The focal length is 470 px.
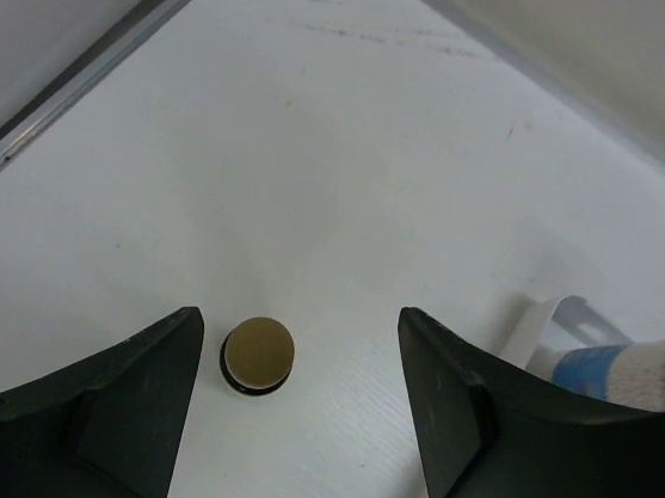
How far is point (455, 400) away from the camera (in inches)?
3.61

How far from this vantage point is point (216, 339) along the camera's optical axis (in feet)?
1.07

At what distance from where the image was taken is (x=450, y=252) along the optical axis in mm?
380

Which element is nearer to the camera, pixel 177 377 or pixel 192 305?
pixel 177 377

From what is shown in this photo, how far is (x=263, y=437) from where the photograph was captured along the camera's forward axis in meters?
0.31

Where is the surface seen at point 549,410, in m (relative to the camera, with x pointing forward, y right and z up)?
(0.068, 0.032, -0.023)

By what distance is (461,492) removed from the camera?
0.09 m

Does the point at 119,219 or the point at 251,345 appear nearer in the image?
the point at 251,345

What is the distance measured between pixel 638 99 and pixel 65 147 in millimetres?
497

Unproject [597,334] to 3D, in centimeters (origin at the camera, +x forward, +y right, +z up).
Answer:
(36.6, 20.7, -6.7)

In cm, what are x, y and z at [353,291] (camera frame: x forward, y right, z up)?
(35.5, 1.6, -3.3)

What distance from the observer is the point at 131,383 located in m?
0.09

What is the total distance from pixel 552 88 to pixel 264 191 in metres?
0.29

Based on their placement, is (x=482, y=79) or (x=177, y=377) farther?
(x=482, y=79)

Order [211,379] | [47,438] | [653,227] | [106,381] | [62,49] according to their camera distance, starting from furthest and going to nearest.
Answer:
[653,227] > [62,49] > [211,379] > [106,381] > [47,438]

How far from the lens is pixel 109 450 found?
0.261 ft

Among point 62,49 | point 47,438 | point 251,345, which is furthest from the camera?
point 62,49

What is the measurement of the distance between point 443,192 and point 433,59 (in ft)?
0.43

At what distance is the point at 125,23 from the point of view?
391 mm

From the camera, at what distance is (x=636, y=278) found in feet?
1.33

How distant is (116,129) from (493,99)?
32.6 cm

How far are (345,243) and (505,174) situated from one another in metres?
0.16

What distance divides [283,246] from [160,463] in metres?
0.25
